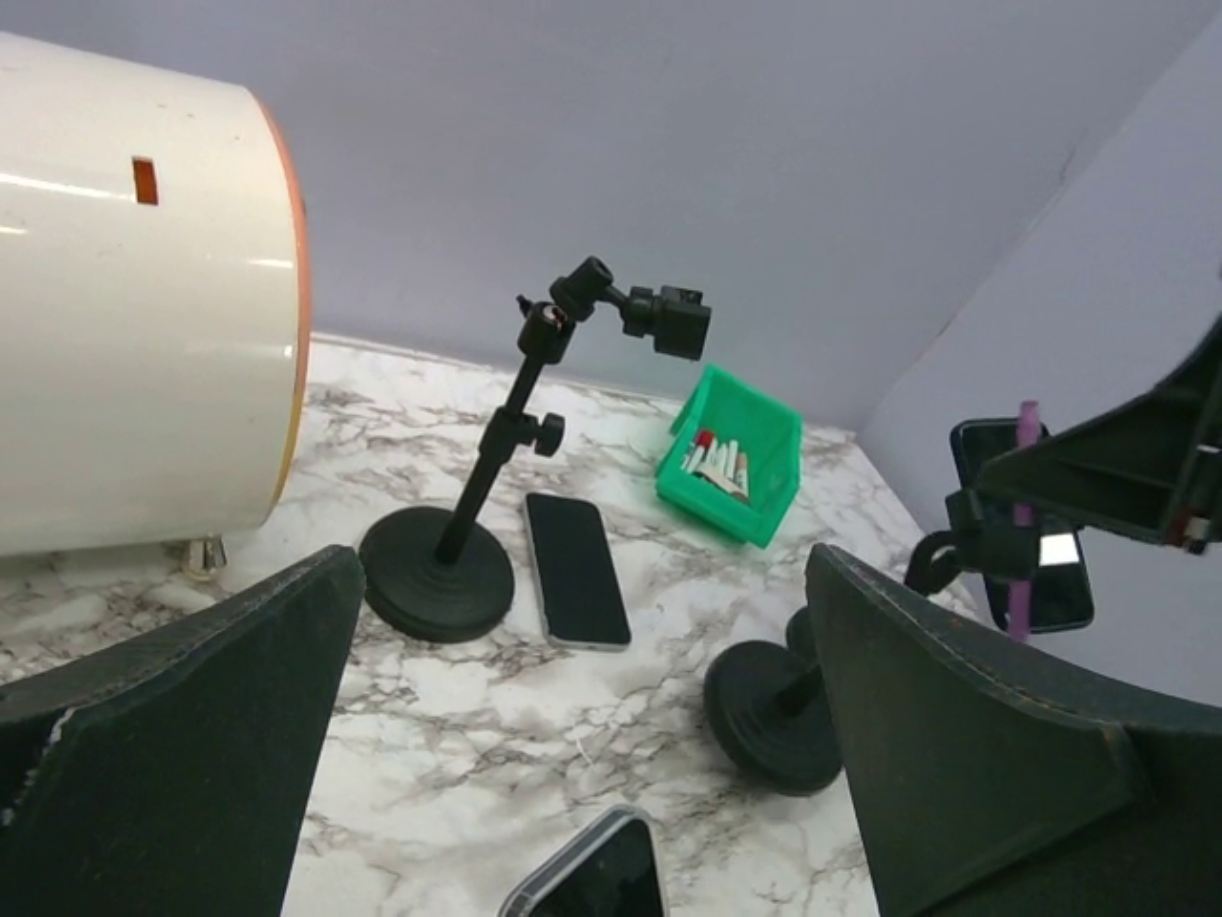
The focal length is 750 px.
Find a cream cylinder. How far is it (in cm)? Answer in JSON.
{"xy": [155, 256], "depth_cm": 29.6}
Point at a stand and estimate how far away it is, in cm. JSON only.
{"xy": [440, 572], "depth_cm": 51.3}
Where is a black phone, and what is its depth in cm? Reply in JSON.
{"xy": [604, 874], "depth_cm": 26.5}
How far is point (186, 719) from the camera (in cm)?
8.9
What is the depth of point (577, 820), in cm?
45.0
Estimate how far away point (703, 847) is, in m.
0.47
